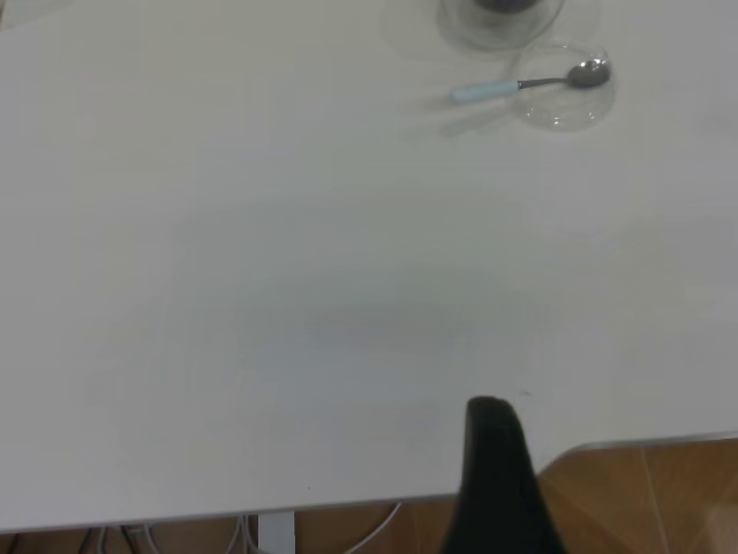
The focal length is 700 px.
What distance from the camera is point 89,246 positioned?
1.771 feet

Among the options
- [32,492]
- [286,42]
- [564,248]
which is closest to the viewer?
[32,492]

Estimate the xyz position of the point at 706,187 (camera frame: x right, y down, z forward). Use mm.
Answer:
(247, -73, 535)

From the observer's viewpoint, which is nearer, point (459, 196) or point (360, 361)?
point (360, 361)

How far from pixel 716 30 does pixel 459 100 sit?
0.744ft

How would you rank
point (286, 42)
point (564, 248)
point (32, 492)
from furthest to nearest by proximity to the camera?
1. point (286, 42)
2. point (564, 248)
3. point (32, 492)

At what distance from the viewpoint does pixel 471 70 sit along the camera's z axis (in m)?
0.59

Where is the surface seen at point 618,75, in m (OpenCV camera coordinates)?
(0.197, -0.172, 0.582)

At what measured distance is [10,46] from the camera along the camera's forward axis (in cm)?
62.7

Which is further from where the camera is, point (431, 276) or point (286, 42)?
point (286, 42)

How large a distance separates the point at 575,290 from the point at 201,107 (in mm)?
335

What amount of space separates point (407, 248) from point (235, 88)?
210 mm

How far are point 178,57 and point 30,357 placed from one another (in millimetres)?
280

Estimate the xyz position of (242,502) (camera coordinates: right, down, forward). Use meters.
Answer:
(-0.086, 0.140, 0.457)

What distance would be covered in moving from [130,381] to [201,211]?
0.14 m

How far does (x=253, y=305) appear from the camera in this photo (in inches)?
20.19

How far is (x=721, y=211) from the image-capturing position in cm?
52.6

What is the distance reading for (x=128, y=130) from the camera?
1.912 feet

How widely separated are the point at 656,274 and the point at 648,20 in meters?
0.24

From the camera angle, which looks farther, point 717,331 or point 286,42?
point 286,42

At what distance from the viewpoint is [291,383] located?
48.7cm

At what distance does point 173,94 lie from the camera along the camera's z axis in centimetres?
59.6

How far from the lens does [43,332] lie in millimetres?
512
